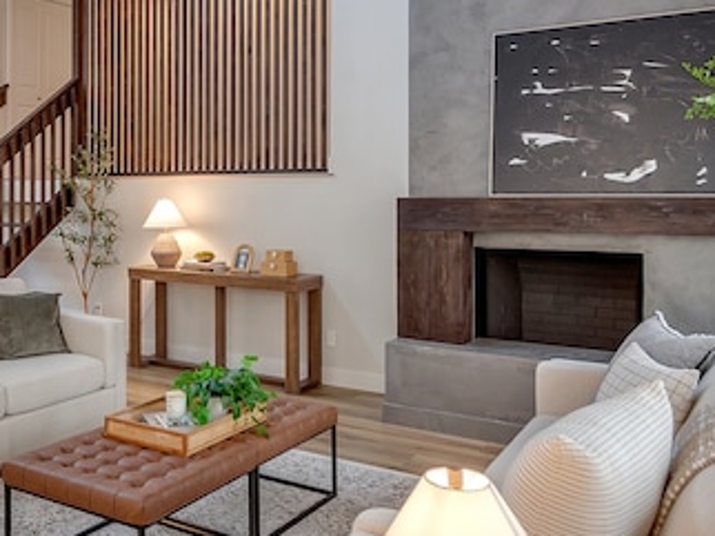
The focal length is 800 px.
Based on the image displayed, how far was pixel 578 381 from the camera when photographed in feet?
11.4

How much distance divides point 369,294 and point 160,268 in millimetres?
1600

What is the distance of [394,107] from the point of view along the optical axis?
5.35 metres

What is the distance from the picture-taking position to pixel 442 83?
517 centimetres

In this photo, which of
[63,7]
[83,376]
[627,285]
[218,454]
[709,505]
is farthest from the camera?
[63,7]

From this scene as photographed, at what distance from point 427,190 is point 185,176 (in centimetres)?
200

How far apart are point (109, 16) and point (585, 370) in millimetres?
4905

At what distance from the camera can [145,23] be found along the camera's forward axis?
6.24m

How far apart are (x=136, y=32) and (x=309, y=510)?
171 inches

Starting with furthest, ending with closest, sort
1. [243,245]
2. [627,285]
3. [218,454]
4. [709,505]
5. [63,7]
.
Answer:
1. [63,7]
2. [243,245]
3. [627,285]
4. [218,454]
5. [709,505]

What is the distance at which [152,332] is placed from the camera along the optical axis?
6364 millimetres

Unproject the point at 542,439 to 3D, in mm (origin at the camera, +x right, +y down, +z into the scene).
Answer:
(363, 342, 1736)

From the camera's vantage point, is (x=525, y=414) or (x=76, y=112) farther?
(x=76, y=112)

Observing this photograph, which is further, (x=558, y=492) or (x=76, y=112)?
(x=76, y=112)

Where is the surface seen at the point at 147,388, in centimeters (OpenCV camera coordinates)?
(-148, 84, 554)

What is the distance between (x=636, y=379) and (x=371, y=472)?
1.59 metres

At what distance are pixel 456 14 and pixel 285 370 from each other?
8.58ft

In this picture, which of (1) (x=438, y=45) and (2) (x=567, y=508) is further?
(1) (x=438, y=45)

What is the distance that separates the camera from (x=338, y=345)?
18.8 ft

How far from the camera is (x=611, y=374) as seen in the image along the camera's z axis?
3.10 meters

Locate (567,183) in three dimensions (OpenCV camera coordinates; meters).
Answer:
(1.18, -0.50, 4.84)

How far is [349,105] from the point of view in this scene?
5494 millimetres

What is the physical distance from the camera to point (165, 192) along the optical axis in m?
6.23
